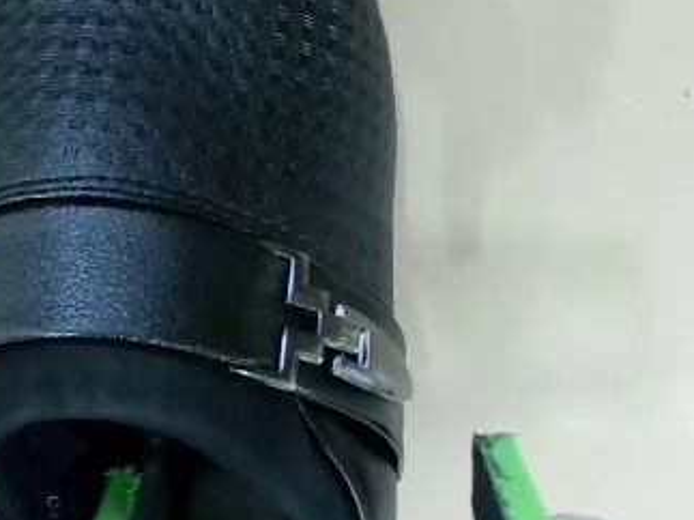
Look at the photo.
[request] What's the distance to the shoes at [166, 67] from the camera position?
A: 11.5 cm
B: 17.1 cm
[reply] A
[request] Is pixel [454, 230] more distant from the camera than 10 cm?
A: Yes
B: No
[reply] A
[request] How far from the shoes at [166, 67] is pixel [606, 355]?
A: 78.6 cm
B: 13.5 cm
C: 24.3 cm
D: 43.7 cm
[reply] B
[request] Estimate the distance between the camera and pixel [20, 89].
A: 12.2 cm
B: 7.2 cm
[reply] A
[request] Pixel [20, 89] from pixel [662, 63], distance?
A: 30.3 cm
B: 14.1 cm
[reply] B
[request] From the camera's point of view, is pixel [288, 106] or pixel [606, 355] farther away?
A: pixel [288, 106]
B: pixel [606, 355]
[reply] B
